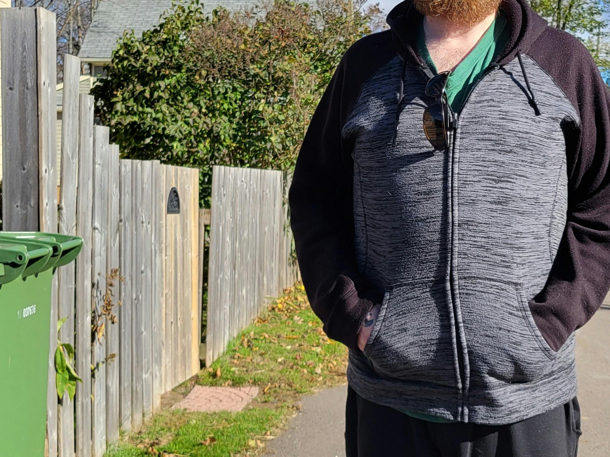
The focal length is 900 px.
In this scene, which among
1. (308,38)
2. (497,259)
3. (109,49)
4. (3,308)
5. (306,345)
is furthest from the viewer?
(109,49)

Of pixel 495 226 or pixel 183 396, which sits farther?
pixel 183 396

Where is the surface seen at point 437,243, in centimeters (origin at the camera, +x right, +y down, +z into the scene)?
(32, 4, 220)

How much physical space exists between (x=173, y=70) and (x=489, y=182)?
9.00 m

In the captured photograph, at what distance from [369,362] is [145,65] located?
8.86 meters

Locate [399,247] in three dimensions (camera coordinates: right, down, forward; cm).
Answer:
(23, 5, 226)

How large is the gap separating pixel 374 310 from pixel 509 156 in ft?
1.62

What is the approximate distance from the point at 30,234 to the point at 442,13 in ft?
6.27

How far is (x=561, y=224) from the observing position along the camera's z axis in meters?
2.32

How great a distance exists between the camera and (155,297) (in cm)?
576

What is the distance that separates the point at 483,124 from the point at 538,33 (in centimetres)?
33

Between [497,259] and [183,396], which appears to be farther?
[183,396]

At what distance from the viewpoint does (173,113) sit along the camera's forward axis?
10202 millimetres

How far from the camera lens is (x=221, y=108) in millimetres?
10416

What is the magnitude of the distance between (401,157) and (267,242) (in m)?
7.34

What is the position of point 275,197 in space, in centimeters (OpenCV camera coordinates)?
(-33, -33, 987)

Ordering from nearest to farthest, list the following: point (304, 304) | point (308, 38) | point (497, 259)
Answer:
1. point (497, 259)
2. point (304, 304)
3. point (308, 38)

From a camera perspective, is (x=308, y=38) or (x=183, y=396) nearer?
(x=183, y=396)

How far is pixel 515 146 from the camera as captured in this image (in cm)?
220

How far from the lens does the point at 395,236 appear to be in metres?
2.27

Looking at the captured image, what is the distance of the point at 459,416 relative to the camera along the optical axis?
2.15 m

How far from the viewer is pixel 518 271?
220 centimetres

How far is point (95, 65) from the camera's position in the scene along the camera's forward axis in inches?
1073
